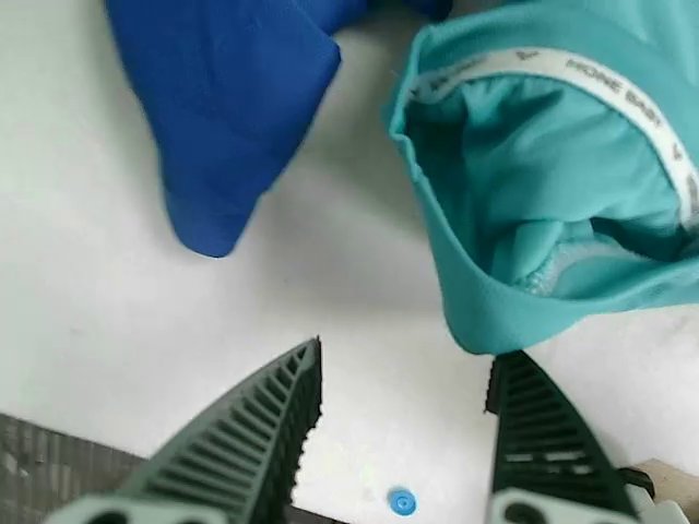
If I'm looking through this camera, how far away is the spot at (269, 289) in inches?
10.2 in
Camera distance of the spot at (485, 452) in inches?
10.3 in
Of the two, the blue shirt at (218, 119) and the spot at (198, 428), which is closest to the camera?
The spot at (198, 428)
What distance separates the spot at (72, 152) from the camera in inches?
10.0 in
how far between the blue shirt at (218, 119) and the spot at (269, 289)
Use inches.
3.8 in
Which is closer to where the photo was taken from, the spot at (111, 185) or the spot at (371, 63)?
The spot at (371, 63)
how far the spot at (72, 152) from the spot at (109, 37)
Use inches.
2.4 in
